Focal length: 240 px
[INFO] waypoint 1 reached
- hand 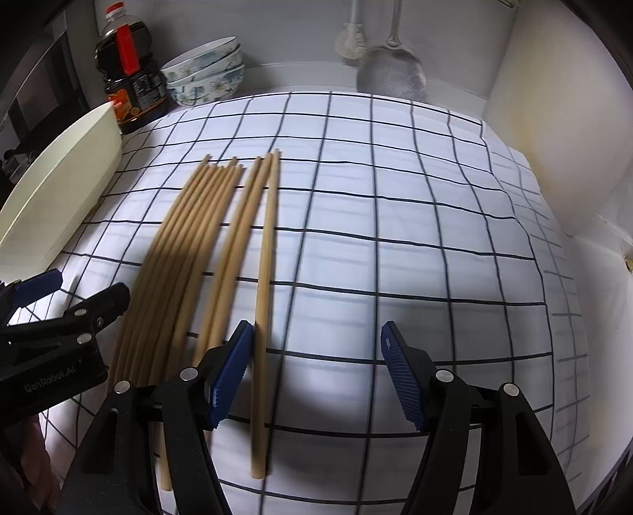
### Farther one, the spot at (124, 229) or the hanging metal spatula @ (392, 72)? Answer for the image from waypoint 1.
The hanging metal spatula @ (392, 72)

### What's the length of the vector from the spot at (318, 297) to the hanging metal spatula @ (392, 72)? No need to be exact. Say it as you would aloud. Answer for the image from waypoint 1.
Twenty-nine centimetres

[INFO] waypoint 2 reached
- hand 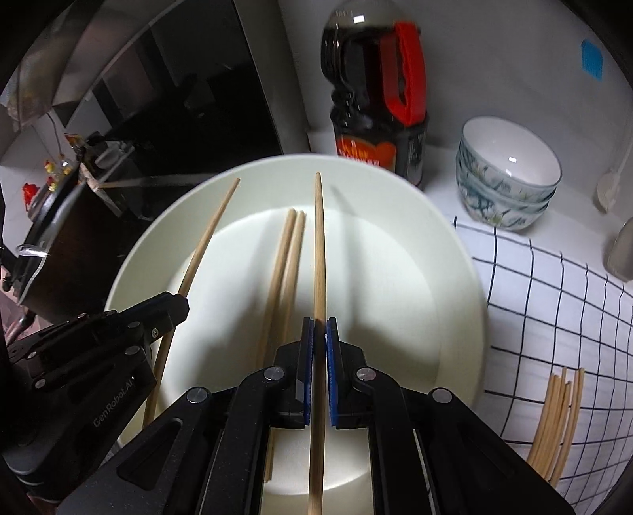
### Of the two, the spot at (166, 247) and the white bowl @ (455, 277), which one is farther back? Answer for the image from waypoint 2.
The spot at (166, 247)

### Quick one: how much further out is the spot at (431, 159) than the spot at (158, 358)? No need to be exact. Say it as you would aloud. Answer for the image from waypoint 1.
Ten centimetres

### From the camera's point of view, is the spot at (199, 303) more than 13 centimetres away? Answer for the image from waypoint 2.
Yes

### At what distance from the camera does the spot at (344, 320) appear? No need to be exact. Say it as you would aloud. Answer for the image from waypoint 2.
Eighteen centimetres

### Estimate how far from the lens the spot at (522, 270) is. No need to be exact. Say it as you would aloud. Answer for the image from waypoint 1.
Fourteen centimetres

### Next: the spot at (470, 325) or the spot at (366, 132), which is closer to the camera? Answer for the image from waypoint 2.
The spot at (470, 325)

